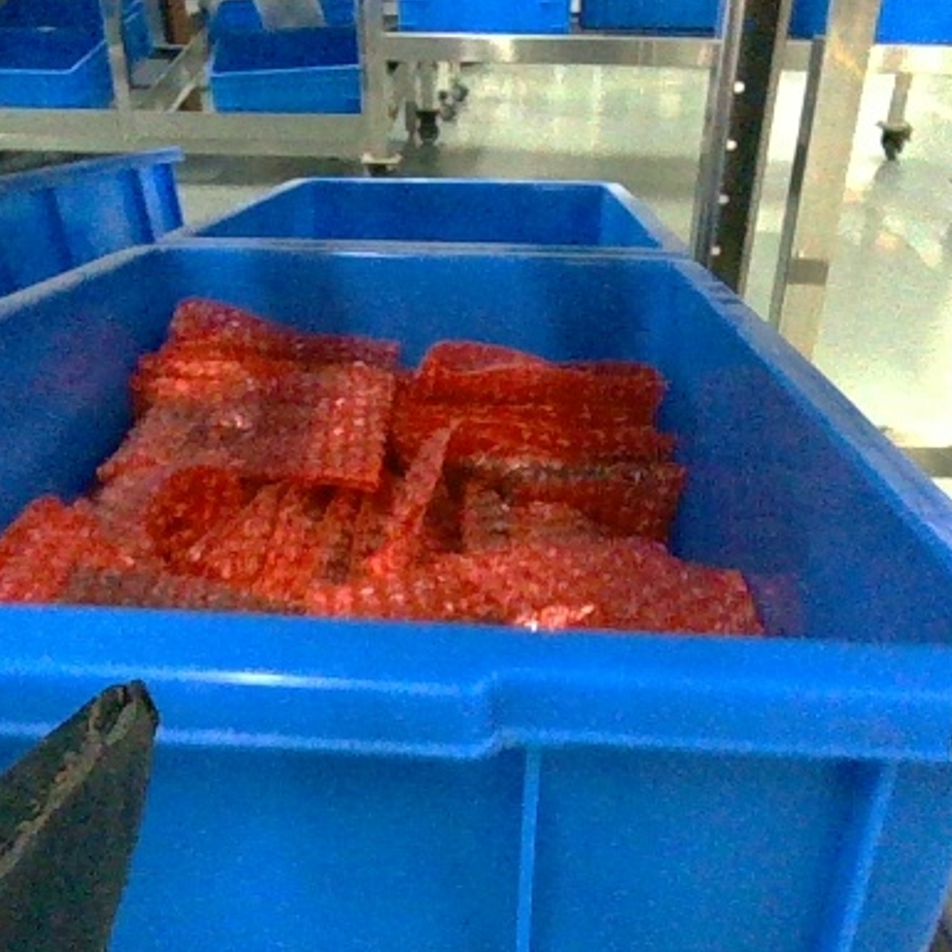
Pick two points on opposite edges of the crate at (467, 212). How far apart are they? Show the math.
True size ≈ 34.8 cm
Edges: (249, 205), (654, 219)
Size in the image = √((654 - 249)² + (219 - 205)²) = 405 px
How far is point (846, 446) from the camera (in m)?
0.30
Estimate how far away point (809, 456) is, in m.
0.33
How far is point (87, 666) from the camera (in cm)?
17.9
